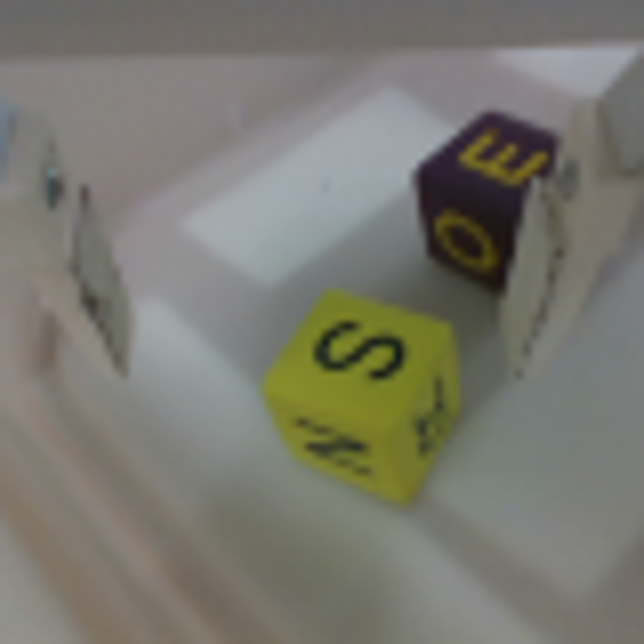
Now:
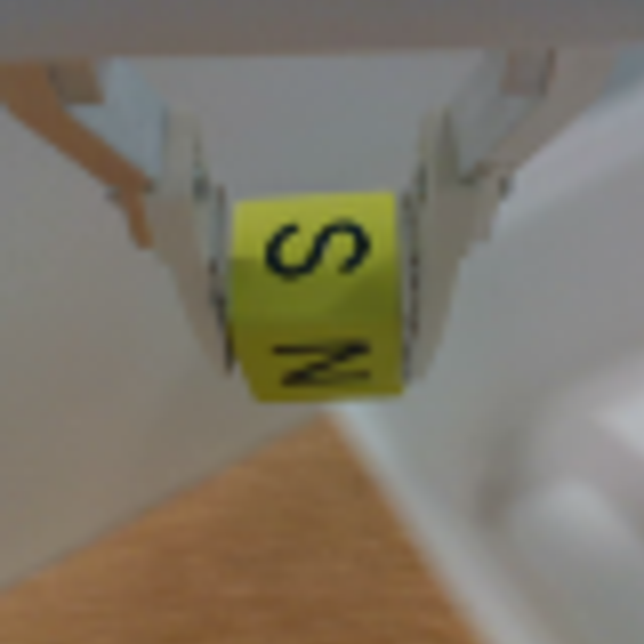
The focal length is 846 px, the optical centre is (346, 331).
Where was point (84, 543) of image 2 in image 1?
out of view
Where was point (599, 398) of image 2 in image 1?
[201, 209]
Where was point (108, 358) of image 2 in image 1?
out of view
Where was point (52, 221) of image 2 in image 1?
out of view
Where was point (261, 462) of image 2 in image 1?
out of view
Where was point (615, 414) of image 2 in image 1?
[219, 226]
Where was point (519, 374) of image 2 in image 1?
[101, 187]
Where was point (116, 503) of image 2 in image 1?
out of view
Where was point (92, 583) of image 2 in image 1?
out of view
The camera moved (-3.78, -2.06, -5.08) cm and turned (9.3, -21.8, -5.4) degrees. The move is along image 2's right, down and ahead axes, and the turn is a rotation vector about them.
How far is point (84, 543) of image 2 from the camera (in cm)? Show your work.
In image 1: out of view, so can't triangulate
Depth ≈ 38.4 cm
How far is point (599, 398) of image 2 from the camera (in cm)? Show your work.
In image 1: (201, 209)
Lens distortion: small
Without the rotation = (201, 209) rotated by (-9.3, 21.8, 5.4) degrees = (533, 350)
Disparity in x = 533 - 599 = -66 px
Pixels from centre = 533 - 346 = 187 px
Depth = (focal length × move right - pixels from centre × move ahead) / disparity = (846 × (-3.78) - 187 × (-5.08)) / (-66) = (-3197.88 - (-949.96)) / (-66) = -2247.92 / (-66) = 34.1 cm
